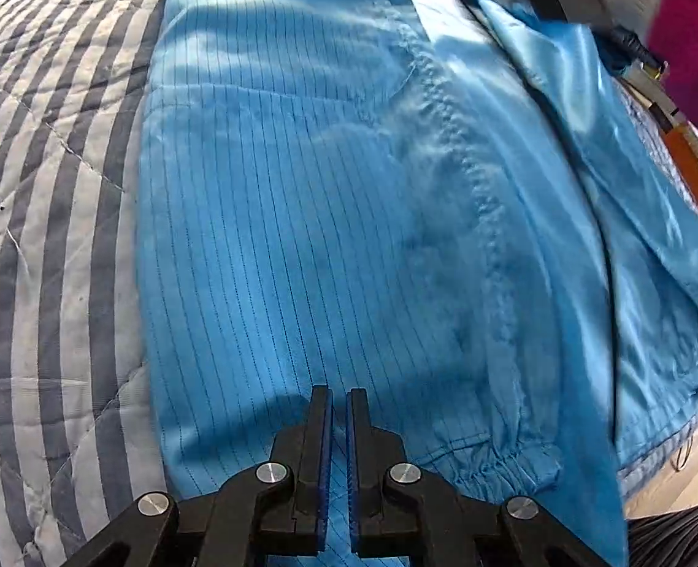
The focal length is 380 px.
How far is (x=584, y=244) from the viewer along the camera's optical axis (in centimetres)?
18.7

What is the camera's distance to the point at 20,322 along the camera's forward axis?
103 mm

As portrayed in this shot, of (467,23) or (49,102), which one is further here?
(467,23)

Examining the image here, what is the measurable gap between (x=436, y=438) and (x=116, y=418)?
0.378ft

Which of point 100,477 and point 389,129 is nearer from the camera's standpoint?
point 100,477

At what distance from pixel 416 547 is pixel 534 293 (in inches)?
5.29

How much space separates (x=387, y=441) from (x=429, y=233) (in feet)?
0.331

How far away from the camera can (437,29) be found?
0.244 m

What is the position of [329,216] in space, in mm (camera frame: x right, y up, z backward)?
(-8, 26, -145)

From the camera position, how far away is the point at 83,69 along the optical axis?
0.489ft

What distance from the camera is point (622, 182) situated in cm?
22.6

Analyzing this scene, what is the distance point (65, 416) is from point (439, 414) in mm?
138

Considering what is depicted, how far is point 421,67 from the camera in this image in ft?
0.666

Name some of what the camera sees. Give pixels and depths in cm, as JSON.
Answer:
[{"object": "large light-blue pinstriped garment", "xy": [311, 210], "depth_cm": 14.4}]

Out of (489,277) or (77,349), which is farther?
(489,277)

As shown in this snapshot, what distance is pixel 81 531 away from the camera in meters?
0.083

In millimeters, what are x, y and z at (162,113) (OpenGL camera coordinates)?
(-79, 75, -136)

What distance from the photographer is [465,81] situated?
21.5cm
